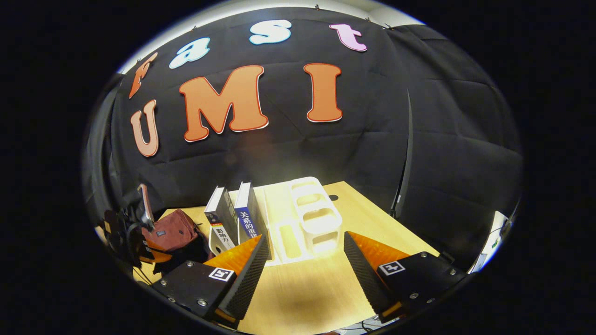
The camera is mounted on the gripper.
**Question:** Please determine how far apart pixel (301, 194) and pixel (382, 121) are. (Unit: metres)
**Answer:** Around 0.592 m.

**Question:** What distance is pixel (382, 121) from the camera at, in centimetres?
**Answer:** 64.1 cm from the camera.

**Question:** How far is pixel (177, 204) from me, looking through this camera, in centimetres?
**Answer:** Estimated at 60.0 cm.

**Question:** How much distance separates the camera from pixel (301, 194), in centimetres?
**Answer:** Approximately 44.5 cm.

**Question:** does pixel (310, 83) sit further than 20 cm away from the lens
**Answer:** yes

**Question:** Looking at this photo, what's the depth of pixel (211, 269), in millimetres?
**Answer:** Estimated at 64 mm.

